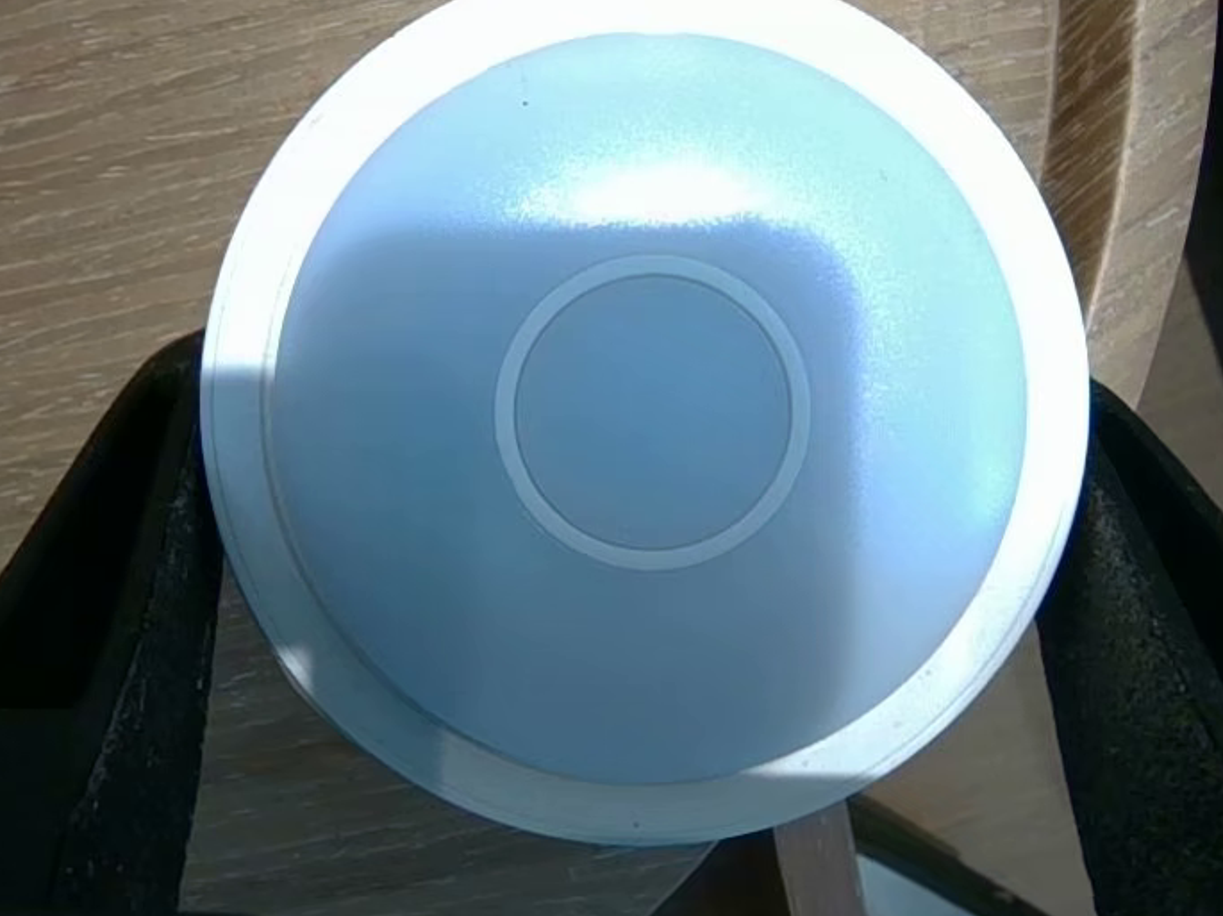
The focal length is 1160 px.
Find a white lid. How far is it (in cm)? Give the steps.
Location: (645, 336)
Opposite edges: (202, 399), (1086, 399)
Size in the image = 1086 - 202 = 884 px
True size ≈ 6.8 cm
Distance = focal length * true size / size in the image = 1160 * 6.8 / 884 = 8.9 cm
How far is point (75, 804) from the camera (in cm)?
6.7
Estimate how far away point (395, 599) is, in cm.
8.8
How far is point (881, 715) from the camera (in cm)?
8.9
